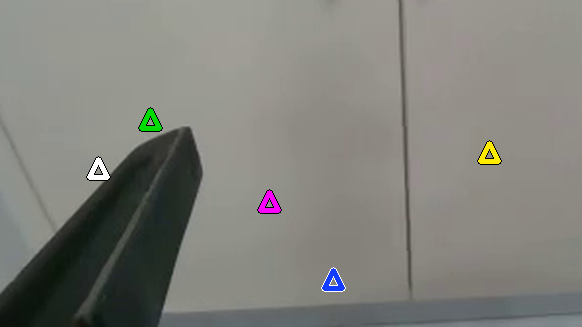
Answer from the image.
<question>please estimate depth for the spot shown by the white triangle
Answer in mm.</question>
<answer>702</answer>
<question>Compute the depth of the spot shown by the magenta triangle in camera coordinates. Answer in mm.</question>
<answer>710</answer>
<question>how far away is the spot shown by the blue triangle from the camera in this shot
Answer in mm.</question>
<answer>782</answer>
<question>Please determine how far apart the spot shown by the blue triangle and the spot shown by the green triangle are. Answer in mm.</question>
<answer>294</answer>
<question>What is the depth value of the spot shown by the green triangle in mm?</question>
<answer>656</answer>
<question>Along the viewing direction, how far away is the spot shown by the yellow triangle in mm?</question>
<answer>650</answer>
